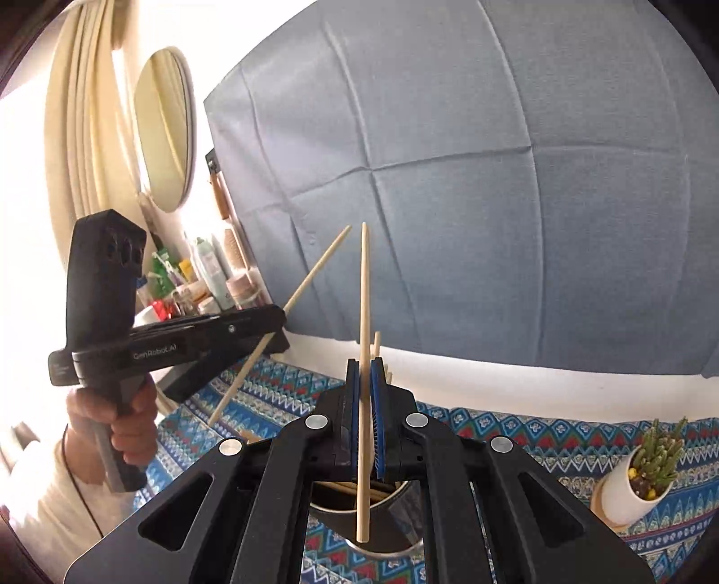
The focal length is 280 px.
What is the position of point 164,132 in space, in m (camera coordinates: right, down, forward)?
(-0.577, -0.494, 0.555)

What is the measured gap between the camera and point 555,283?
272mm

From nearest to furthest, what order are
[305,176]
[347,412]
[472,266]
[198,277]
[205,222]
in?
[347,412] → [472,266] → [305,176] → [205,222] → [198,277]

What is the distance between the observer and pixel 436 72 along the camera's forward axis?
22.4cm

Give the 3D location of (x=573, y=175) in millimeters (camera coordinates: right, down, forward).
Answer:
(224, -129, 202)

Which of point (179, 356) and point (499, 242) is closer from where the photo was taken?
point (179, 356)

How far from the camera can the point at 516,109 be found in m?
0.202

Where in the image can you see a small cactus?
(647, 476)

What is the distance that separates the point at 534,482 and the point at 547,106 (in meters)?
0.314

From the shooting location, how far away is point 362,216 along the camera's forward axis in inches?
15.14

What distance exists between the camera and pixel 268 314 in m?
0.184

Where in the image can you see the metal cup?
(387, 544)

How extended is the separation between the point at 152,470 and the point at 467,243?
64.6 centimetres

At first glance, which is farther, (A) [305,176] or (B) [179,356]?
(A) [305,176]

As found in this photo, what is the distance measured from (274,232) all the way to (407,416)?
50.4 cm

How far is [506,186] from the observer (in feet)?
0.836

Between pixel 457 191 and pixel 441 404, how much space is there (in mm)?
322

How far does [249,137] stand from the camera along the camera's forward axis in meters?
0.424

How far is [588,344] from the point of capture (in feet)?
0.902
